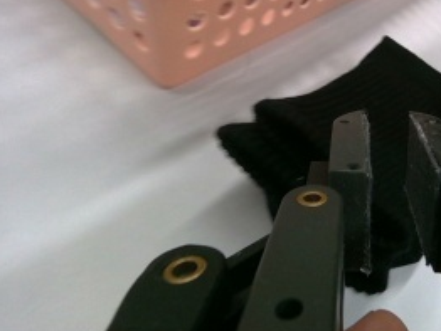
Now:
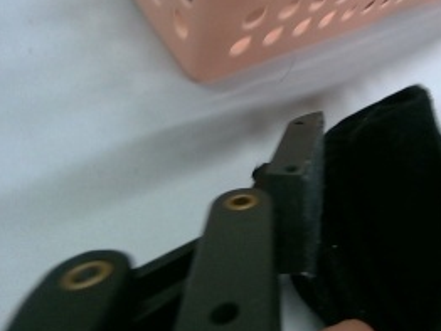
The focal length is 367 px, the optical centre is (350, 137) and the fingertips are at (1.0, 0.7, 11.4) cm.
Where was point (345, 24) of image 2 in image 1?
[289, 19]
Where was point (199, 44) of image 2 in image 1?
[159, 54]
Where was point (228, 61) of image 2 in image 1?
[188, 66]
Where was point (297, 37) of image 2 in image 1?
[245, 36]
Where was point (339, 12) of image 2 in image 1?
[277, 9]
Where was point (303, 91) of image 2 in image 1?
[262, 82]
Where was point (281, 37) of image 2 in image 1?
[230, 38]
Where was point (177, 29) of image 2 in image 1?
[139, 47]
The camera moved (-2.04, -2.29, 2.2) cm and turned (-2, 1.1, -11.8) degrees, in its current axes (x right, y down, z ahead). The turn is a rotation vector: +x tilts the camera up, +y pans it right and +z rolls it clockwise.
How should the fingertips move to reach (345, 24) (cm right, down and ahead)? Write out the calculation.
Same point in image 1: (289, 19)
Lens distortion: small
With the camera's turn undone = (289, 19) rotated by (2, -1.1, 11.8) degrees = (308, -6)
Disparity in x = 308 - 345 = -37 px
Pixels from centre = 308 - 350 = -42 px
Depth = (focal length · move right - pixels from centre · move ahead) / disparity = (367 · (-2.04) - (-42) · 2.2) / (-37) = (-748.68 - (-92.4)) / (-37) = -656.28 / (-37) = 17.7 cm
Right of the camera = (x - centre x) · depth / focal length = (345 - 350) · 17.7 / 367 = -0.2 cm
Down from the camera = (y - centre y) · depth / focal length = (24 - 137) · 17.7 / 367 = -5.4 cm
Offset = (right, down, depth) - fingertips = (-0.2, -5.4, 17.7) - (1.0, 0.7, 11.4) = (-1.2, -6.1, 6.3) cm
Between the fingers? no
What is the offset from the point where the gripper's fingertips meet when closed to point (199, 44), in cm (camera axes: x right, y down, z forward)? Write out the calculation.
Same point in image 1: (159, 54)
Lens distortion: small
With the camera's turn undone = (159, 54) rotated by (2, -1.1, 11.8) degrees = (171, 1)
Disparity in y = 1 - 44 = -43 px
Pixels from centre = 1 - 137 = -136 px
Depth = (focal length · move down - pixels from centre · move ahead) / disparity = (367 · (-2.29) - (-136) · 2.2) / (-43) = (-840.43 - (-299.2)) / (-43) = -541.23 / (-43) = 12.6 cm
Right of the camera = (x - centre x) · depth / focal length = (199 - 350) · 12.6 / 367 = -5.2 cm
Down from the camera = (y - centre y) · depth / focal length = (44 - 137) · 12.6 / 367 = -3.2 cm
Offset = (right, down, depth) - fingertips = (-5.2, -3.2, 12.6) - (1.0, 0.7, 11.4) = (-6.2, -3.9, 1.2) cm
Between the fingers? no
